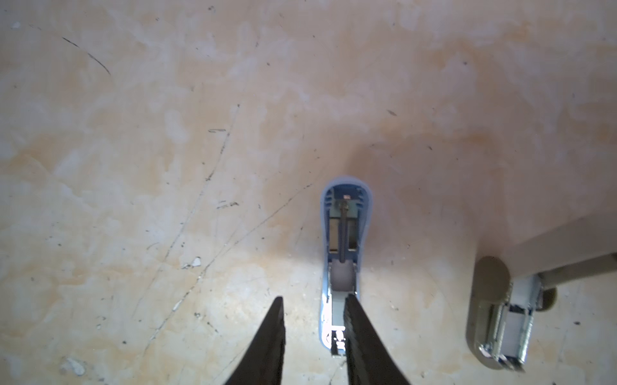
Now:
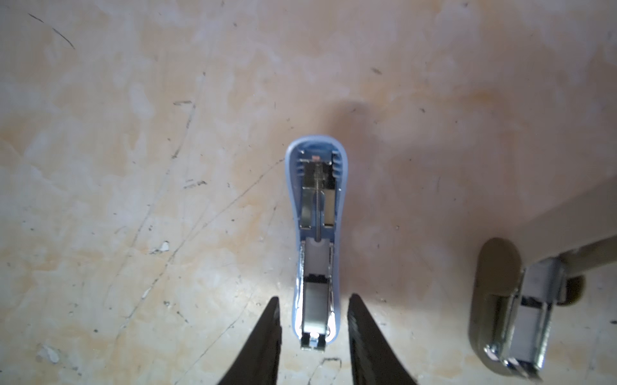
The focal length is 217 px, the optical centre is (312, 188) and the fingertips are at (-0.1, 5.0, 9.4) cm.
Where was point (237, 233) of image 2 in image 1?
[267, 250]
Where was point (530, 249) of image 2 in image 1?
[516, 267]
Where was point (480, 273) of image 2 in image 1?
[475, 285]
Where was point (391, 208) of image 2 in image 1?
[403, 229]
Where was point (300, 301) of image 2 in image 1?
[328, 314]
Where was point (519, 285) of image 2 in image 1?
[508, 296]
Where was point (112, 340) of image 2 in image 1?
[141, 351]
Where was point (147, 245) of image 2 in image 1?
[179, 261]
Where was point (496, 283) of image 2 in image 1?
[488, 293]
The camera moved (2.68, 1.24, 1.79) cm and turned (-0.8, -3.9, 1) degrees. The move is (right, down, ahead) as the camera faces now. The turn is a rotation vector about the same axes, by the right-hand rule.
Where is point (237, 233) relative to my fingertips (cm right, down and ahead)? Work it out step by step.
Match in image 1: (267, 250)
Lens distortion: small
Without the rotation = (267, 250) rotated by (0.8, 3.9, -1) degrees = (283, 247)
Shift in x = 283 - 237 = 46 px
Pixels from centre = 283 - 312 = -29 px
Depth = (focal length * move right - pixels from centre * move ahead) / shift = (217 * 2.68 - (-29) * 1.79) / 46 = (581.56 - (-51.91)) / 46 = 633.47 / 46 = 13.8 cm
Right of the camera: about -4.8 cm
Down from the camera: about 2.7 cm
Offset = (right, down, depth) - fingertips = (-4.8, 2.7, 13.8) - (-0.1, 5.0, 9.4) = (-4.7, -2.3, 4.4) cm
Would closing now pinch that exact spot? no
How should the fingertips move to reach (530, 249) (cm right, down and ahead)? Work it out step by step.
Match in image 1: (516, 267)
Lens distortion: small
Without the rotation = (516, 267) rotated by (0.8, 3.9, -1) degrees = (546, 265)
Shift in x = 546 - 530 = 16 px
Pixels from centre = 546 - 312 = 234 px
Depth = (focal length * move right - pixels from centre * move ahead) / shift = (217 * 2.68 - 234 * 1.79) / 16 = (581.56 - 418.86) / 16 = 162.7 / 16 = 10.2 cm
Right of the camera: about 10.3 cm
Down from the camera: about 2.7 cm
Offset = (right, down, depth) - fingertips = (10.3, 2.7, 10.2) - (-0.1, 5.0, 9.4) = (10.4, -2.3, 0.8) cm
Would closing now pinch that exact spot? no
